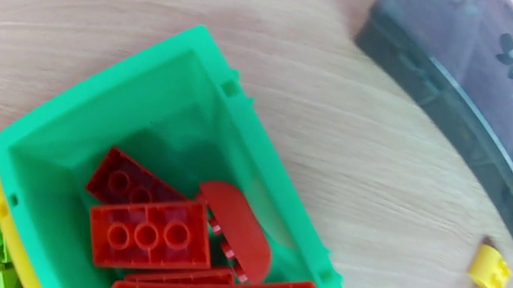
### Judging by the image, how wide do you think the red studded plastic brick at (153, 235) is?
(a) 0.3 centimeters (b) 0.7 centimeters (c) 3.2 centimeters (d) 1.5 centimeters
(c)

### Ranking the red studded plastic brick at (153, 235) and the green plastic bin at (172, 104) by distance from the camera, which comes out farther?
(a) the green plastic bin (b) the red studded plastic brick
(a)

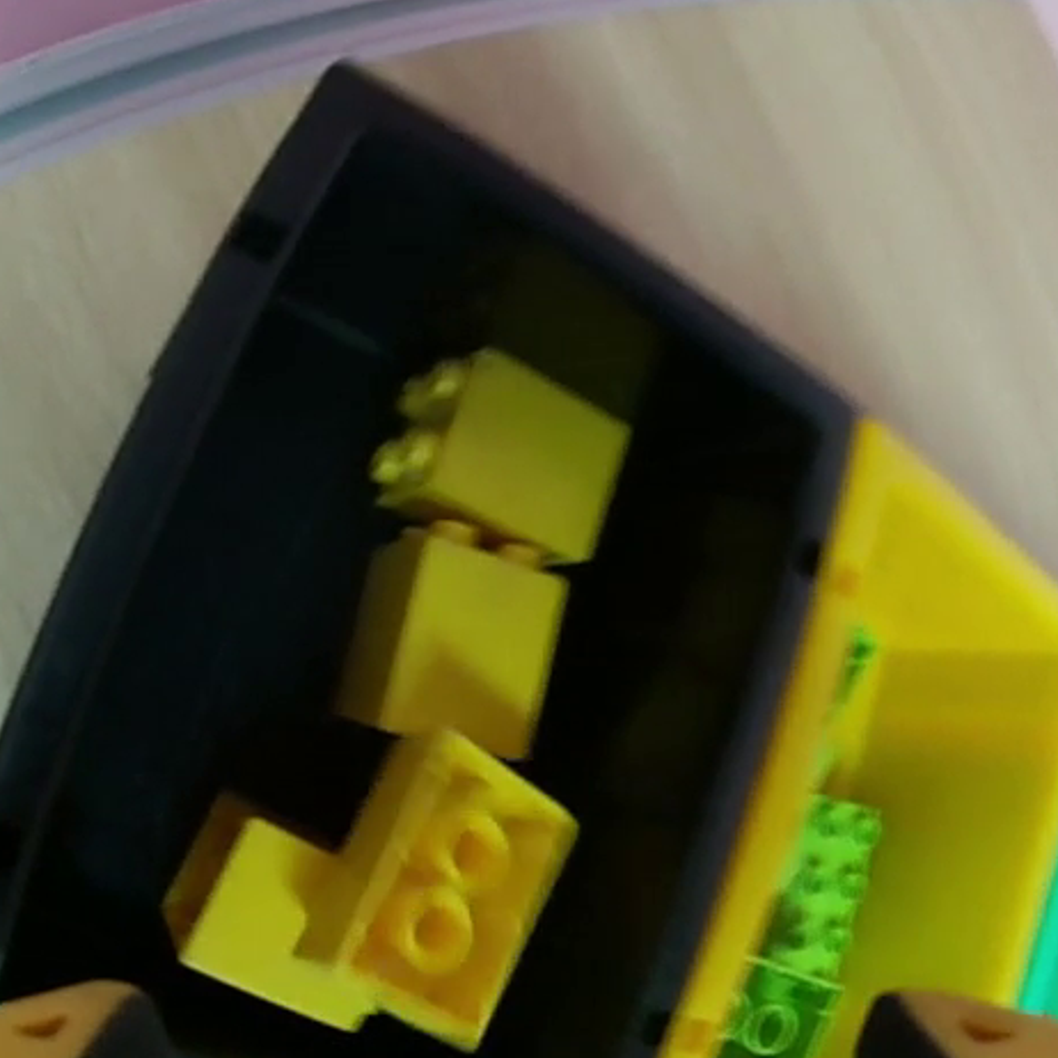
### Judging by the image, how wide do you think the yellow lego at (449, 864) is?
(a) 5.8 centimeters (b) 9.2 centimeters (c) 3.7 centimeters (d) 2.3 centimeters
(c)

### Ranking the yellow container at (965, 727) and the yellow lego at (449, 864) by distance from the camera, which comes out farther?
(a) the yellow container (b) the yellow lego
(a)

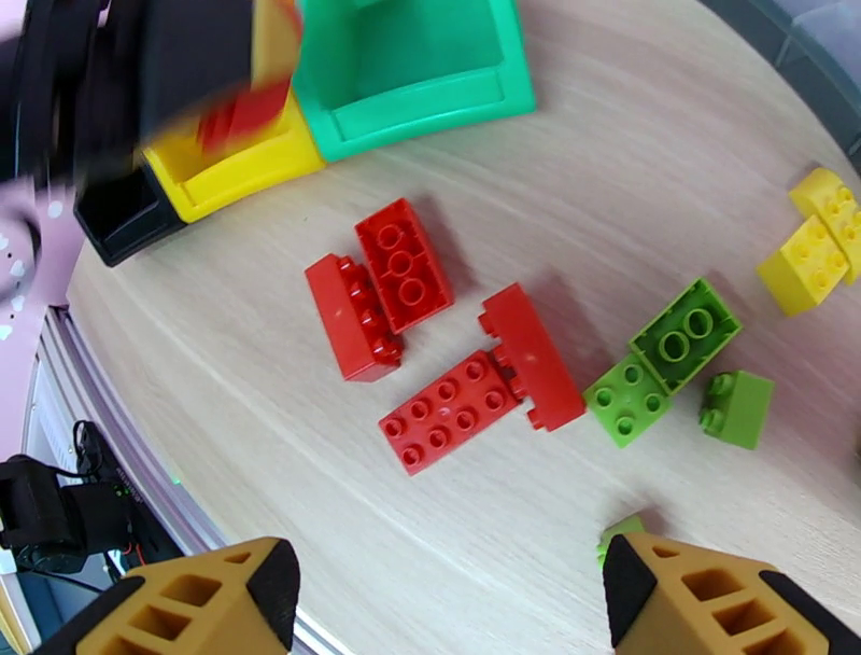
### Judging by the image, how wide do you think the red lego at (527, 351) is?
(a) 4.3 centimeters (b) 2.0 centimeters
(b)

